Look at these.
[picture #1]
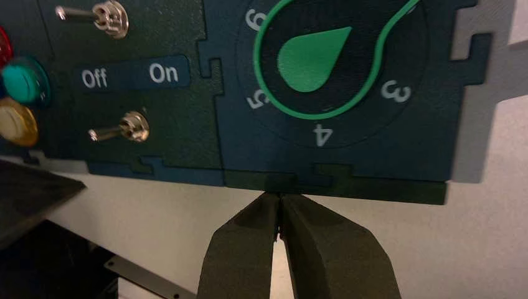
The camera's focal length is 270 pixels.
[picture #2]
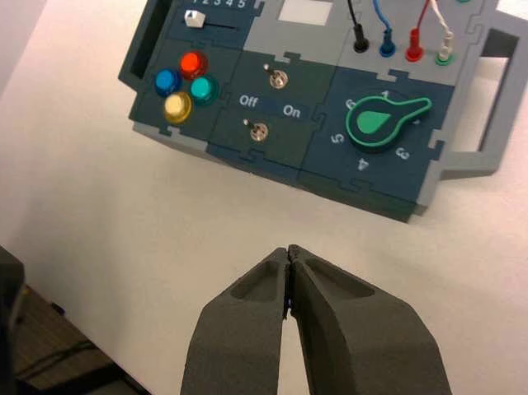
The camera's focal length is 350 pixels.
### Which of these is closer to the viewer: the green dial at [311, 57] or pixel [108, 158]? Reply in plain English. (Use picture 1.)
For the green dial at [311, 57] versus pixel [108, 158], closer to the camera is the green dial at [311, 57].

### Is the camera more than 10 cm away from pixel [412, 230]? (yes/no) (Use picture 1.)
yes

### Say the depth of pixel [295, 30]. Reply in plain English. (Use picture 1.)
Seen from the camera, pixel [295, 30] lies at a depth of 10.0 cm.

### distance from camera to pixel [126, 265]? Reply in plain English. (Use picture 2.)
The camera is separated from pixel [126, 265] by 46.4 cm.

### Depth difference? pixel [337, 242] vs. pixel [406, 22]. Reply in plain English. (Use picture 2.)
Relative to the camera, pixel [337, 242] is deeper than pixel [406, 22] by 7.1 cm.

